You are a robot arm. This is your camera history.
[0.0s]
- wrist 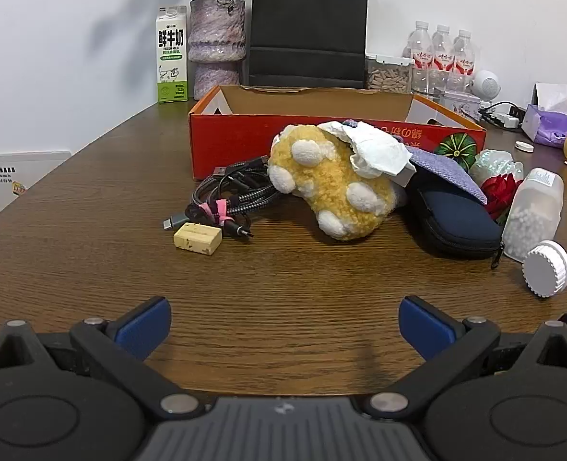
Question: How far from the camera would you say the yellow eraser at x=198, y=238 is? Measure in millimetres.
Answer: 258 mm

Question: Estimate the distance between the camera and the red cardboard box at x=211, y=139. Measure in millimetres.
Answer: 336 mm

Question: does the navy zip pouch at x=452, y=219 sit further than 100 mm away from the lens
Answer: yes

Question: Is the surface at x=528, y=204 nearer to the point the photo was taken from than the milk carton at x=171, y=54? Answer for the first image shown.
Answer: yes

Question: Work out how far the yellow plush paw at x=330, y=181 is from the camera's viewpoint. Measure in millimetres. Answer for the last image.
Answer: 256 mm

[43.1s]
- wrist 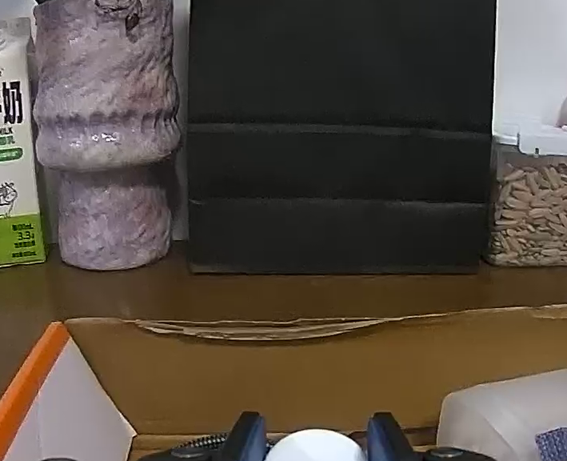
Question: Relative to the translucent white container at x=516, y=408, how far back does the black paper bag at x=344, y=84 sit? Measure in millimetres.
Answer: 242 mm

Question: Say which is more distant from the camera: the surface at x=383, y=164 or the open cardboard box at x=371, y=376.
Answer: the surface at x=383, y=164

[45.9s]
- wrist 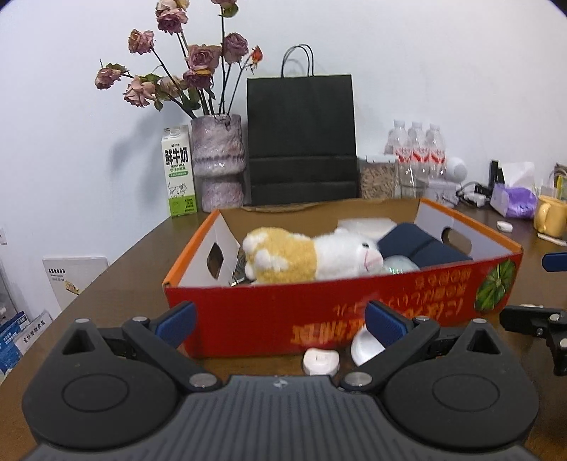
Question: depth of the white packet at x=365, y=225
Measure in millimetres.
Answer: 360 mm

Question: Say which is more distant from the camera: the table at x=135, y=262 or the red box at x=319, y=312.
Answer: the table

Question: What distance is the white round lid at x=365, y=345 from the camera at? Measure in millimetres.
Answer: 175 mm

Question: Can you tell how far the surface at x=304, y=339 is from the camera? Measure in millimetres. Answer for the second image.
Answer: 268 mm

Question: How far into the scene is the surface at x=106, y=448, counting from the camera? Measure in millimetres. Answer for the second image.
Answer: 245 mm

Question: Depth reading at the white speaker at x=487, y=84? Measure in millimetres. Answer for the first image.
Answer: 761 mm

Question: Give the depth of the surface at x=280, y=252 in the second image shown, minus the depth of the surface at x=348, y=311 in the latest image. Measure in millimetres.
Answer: 329 mm

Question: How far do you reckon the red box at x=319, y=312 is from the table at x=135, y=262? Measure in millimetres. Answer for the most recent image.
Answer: 341 mm

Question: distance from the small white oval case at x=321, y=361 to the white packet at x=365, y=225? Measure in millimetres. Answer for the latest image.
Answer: 228 mm

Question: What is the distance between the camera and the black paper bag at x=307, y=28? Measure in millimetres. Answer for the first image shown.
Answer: 688 mm

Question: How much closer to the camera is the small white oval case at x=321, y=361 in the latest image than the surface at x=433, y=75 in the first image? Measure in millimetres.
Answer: 564 mm

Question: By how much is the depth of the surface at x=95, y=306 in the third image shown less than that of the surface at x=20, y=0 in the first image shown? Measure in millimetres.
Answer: 433 mm

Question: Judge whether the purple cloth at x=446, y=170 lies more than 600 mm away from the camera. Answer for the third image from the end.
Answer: no

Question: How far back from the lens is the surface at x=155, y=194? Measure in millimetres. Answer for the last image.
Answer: 742 mm

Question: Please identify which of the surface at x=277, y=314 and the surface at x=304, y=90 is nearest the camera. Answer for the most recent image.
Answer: the surface at x=277, y=314

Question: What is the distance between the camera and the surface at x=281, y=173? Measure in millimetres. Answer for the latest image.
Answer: 613 mm

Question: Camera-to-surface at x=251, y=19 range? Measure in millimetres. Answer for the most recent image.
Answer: 561 mm

